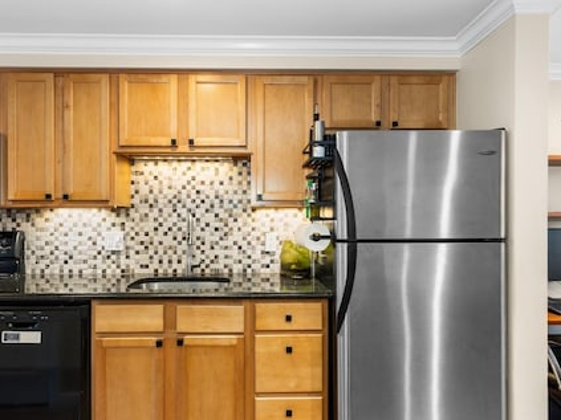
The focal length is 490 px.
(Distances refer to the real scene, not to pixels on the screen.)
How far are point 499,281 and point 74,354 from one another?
2114 millimetres

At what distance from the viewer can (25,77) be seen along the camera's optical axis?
2828 millimetres

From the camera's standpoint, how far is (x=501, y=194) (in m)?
2.39

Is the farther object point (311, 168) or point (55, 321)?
point (311, 168)

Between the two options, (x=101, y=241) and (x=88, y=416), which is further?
(x=101, y=241)

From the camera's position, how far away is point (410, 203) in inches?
92.6

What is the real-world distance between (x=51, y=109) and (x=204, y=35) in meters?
1.01

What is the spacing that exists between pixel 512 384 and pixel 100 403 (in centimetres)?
203

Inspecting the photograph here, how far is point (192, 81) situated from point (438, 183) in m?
1.53

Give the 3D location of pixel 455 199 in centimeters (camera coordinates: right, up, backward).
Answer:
(83, 5, -237)

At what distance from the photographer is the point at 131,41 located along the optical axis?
110 inches

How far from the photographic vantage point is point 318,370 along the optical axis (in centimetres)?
252

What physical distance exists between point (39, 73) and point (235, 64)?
116cm

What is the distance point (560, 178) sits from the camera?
3.51 metres

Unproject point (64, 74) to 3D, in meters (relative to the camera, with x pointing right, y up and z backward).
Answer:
(-1.29, 0.80, -2.85)

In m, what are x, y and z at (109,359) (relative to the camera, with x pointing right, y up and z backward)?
(-0.88, -0.77, -2.45)

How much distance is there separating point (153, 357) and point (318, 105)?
172 centimetres

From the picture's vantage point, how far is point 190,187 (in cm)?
319

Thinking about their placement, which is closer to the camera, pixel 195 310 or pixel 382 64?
pixel 195 310

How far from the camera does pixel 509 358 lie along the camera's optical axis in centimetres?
239

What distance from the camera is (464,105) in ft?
9.54
